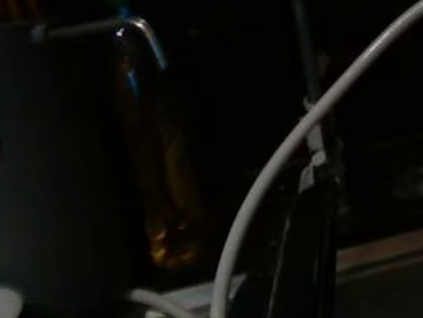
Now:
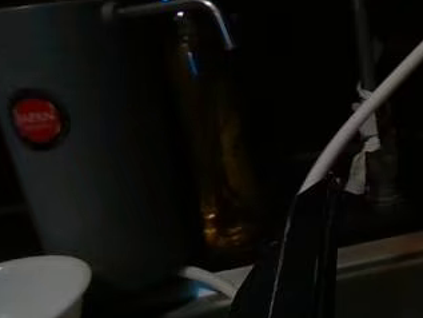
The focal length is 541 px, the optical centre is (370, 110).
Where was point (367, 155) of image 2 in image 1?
[315, 169]
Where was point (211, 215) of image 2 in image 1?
[159, 236]
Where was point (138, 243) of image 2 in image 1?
[78, 269]
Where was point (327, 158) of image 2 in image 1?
[268, 174]
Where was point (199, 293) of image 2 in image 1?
[146, 316]
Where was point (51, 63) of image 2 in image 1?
out of view
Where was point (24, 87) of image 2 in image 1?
out of view
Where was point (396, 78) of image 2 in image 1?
[336, 91]
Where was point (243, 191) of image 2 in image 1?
[190, 210]
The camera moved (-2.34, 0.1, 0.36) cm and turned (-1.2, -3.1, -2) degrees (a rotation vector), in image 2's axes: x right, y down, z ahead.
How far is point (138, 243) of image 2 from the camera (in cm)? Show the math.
In image 1: (78, 269)
Lens distortion: small
Without the rotation = (78, 269) rotated by (1.2, 3.1, 2) degrees = (111, 243)
Shift in x = 111 - 138 = -27 px
Pixels from centre = 111 - 370 = -259 px
Depth = (focal length * move right - pixels from centre * move ahead) / shift = (541 * (-2.34) - (-259) * 0.36) / (-27) = (-1265.94 - (-93.24)) / (-27) = -1172.7 / (-27) = 43.4 cm
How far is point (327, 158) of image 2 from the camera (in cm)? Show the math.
In image 1: (268, 174)
Lens distortion: small
Without the rotation = (268, 174) rotated by (1.2, 3.1, 2) degrees = (296, 159)
Shift in x = 296 - 327 = -31 px
Pixels from centre = 296 - 370 = -74 px
Depth = (focal length * move right - pixels from centre * move ahead) / shift = (541 * (-2.34) - (-74) * 0.36) / (-31) = (-1265.94 - (-26.64)) / (-31) = -1239.3 / (-31) = 40.0 cm
